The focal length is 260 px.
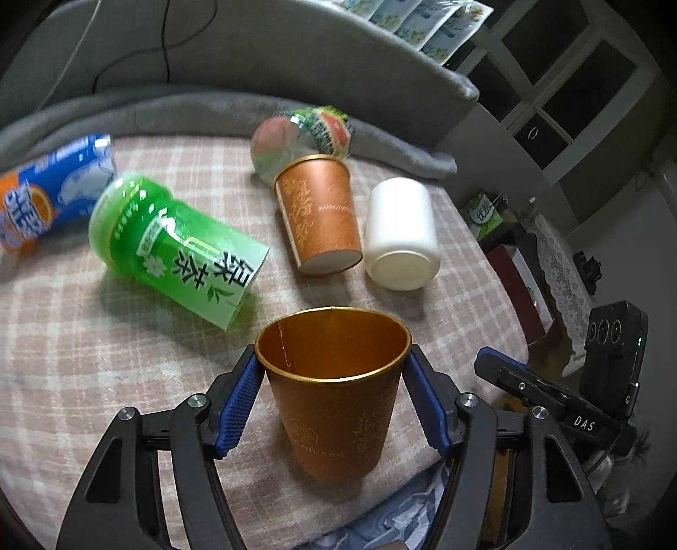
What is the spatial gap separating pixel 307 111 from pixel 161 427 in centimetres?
26.0

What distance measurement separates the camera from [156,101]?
0.188m

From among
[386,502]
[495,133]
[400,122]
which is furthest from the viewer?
[495,133]

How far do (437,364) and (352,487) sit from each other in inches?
5.67

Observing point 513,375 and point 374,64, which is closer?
point 513,375

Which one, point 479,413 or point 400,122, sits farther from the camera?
point 400,122

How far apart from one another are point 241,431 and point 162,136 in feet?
1.036

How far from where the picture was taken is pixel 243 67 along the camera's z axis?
223 mm

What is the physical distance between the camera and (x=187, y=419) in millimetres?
63

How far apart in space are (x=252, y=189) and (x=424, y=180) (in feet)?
1.086

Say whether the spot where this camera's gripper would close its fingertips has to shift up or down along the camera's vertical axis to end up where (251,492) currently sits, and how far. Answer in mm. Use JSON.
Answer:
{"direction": "down", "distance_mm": 97}

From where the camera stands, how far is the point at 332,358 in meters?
0.147

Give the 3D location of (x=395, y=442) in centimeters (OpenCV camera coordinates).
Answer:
(5.0, 13.0, 17.7)

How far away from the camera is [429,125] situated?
39.9 cm

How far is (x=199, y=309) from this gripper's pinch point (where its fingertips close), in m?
0.079

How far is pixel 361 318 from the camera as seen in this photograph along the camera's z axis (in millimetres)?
138

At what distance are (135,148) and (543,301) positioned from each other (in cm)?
109.2

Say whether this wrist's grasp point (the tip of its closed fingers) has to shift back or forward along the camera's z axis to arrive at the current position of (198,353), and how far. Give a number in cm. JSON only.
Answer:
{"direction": "forward", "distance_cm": 2.0}

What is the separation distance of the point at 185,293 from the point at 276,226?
4.90 inches

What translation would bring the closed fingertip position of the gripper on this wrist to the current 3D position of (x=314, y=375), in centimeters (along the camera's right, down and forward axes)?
(-1.1, 2.1, 1.7)

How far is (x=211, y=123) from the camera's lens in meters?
0.241

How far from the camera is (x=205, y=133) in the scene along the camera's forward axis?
0.251m

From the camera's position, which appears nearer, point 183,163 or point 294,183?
point 294,183

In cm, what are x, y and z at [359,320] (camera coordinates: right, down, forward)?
(1.4, 2.1, 13.8)

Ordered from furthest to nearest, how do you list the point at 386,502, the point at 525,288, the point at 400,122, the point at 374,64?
the point at 525,288, the point at 400,122, the point at 374,64, the point at 386,502

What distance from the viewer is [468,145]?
1.539 ft

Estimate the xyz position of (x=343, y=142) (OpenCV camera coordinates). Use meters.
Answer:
(0.010, -0.145, 0.244)
